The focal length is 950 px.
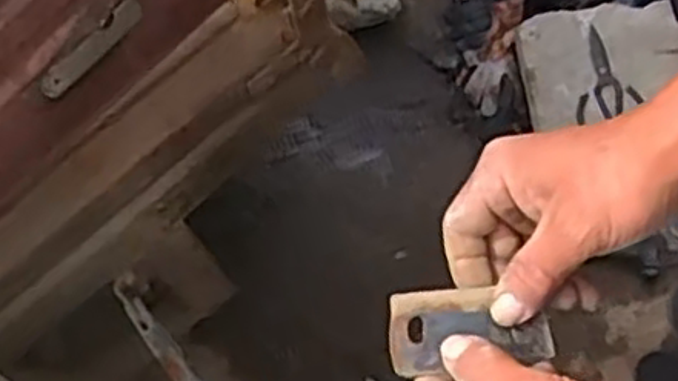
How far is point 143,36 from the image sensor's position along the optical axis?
71.0cm

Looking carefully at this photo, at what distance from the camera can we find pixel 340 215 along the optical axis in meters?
1.516

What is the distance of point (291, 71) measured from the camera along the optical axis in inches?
35.75

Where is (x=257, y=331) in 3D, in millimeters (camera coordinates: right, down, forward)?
(-124, 215, 1455)

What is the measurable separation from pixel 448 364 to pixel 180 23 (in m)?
0.402

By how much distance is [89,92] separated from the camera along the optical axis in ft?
2.318

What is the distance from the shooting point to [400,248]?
1.508 m

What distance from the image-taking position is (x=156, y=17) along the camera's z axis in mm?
707

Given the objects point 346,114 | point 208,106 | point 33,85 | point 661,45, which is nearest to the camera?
point 33,85

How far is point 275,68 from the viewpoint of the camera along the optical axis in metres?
0.886

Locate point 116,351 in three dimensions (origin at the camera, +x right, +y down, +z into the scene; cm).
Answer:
(-27.1, 19.6, 116.4)

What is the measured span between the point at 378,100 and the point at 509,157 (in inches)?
44.11

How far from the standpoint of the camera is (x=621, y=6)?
1.482 meters

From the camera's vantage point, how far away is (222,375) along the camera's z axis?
144.8 cm

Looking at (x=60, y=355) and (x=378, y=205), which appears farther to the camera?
(x=378, y=205)

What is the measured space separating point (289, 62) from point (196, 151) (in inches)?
4.78

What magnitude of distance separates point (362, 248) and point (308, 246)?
8.5cm

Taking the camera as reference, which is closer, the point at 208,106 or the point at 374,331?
the point at 208,106

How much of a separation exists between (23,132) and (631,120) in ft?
1.380

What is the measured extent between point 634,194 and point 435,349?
0.401ft

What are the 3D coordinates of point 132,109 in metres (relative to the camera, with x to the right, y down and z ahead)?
(-0.184, -0.072, 0.860)

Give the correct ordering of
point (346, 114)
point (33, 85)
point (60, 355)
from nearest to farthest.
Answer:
point (33, 85)
point (60, 355)
point (346, 114)
